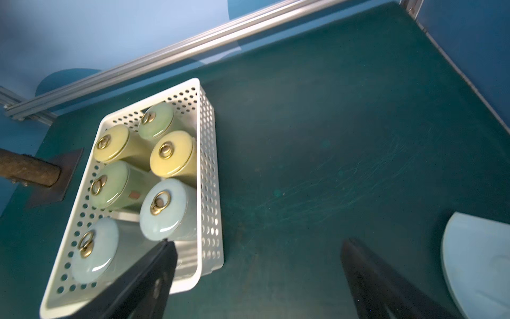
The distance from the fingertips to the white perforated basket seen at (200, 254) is 162 mm.
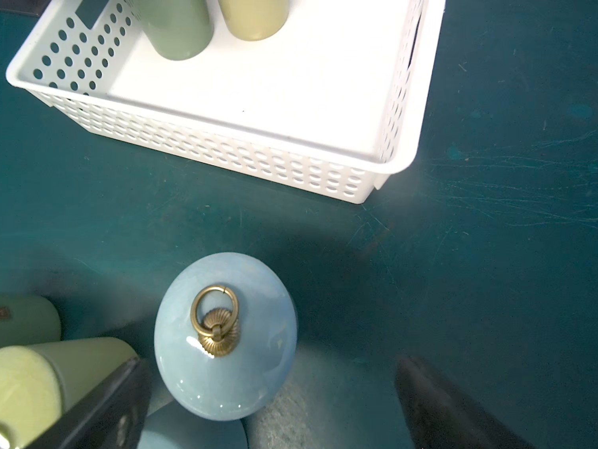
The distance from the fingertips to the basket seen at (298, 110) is 256 mm.
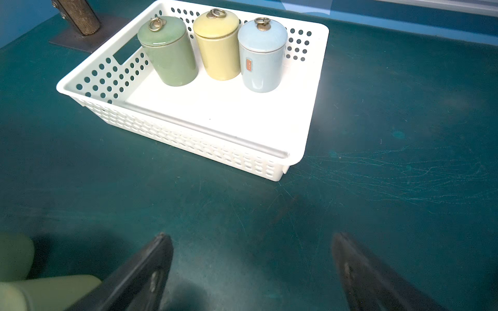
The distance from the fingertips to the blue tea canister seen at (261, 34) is 279 mm.
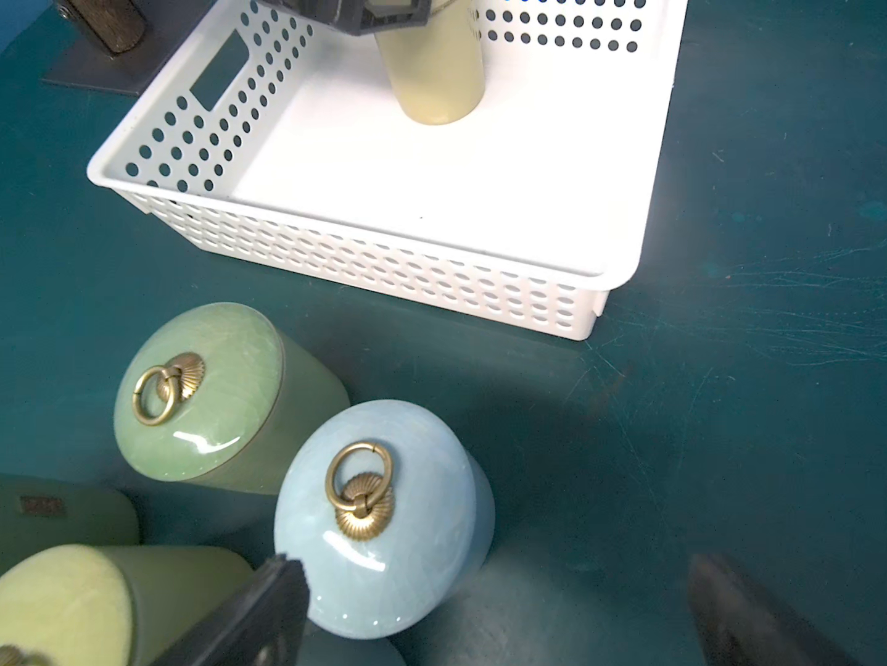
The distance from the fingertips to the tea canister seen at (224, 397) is 157 mm.
